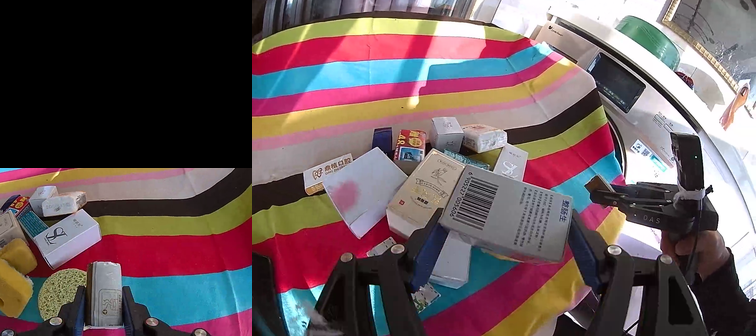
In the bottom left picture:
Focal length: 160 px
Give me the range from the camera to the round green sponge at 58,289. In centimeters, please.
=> 17.9 centimeters
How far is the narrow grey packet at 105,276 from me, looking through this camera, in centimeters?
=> 11.0 centimeters
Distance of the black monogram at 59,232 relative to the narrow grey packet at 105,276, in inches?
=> 4.7 inches
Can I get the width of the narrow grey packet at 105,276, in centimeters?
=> 2.4 centimeters
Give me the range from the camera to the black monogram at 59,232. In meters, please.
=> 0.207 meters
